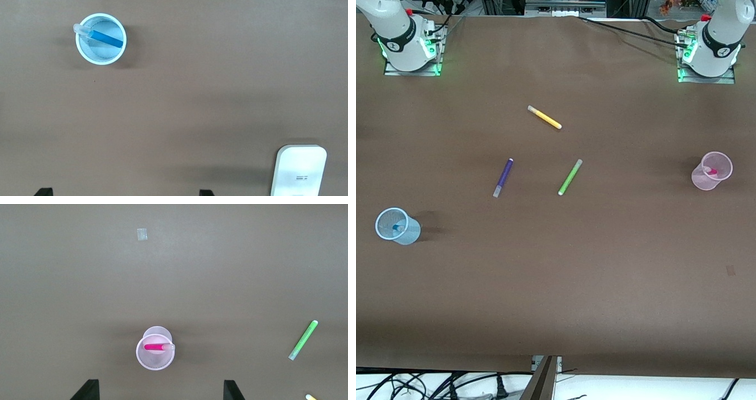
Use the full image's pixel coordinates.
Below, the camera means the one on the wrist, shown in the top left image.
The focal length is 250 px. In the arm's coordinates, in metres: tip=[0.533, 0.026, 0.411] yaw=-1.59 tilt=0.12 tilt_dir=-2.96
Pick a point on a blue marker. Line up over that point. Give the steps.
Blue marker: pixel (106, 39)
Going straight down, the gripper lands at: (133, 90)
Gap right in the picture ≈ -0.051 m
Gap up in the picture ≈ 0.111 m
Picture right, in the arm's axes = (cos(yaw), sin(yaw)) = (cos(-1.59), sin(-1.59)) = (-0.019, -1.000)
Picture up, in the arm's axes = (-sin(yaw), cos(yaw)) = (1.000, -0.019)
Move = gap right * picture right + gap up * picture up = -0.051 * (-0.019, -1.000) + 0.111 * (1.000, -0.019) = (0.112, 0.049) m
New position = tip + move = (0.533, 0.026) + (0.112, 0.049) = (0.645, 0.075) m
Length of the move = sqrt(0.112^2 + 0.049^2) = 0.122 m
Lined up already (within 0.02 m)? 0.122 >= 0.02, so no
